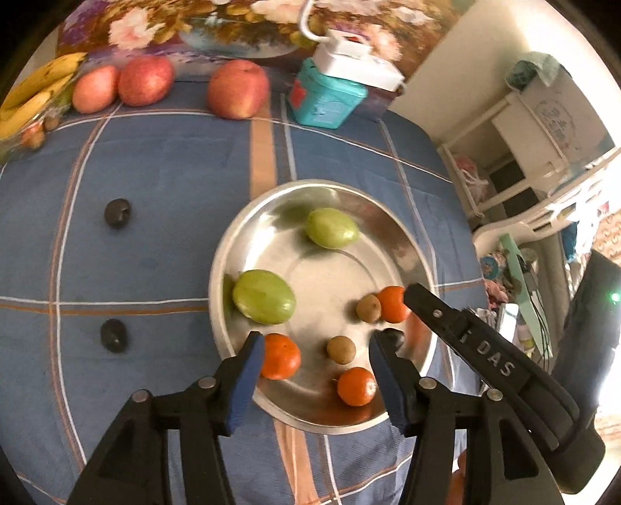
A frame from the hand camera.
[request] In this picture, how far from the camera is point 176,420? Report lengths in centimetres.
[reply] 5.9 centimetres
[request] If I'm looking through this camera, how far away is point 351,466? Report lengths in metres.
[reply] 0.180 metres
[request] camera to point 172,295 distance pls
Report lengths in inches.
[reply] 6.4 inches
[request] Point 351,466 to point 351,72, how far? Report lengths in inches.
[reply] 17.1 inches
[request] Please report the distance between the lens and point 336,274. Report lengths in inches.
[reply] 9.3 inches
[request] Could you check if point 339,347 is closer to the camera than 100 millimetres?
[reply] no
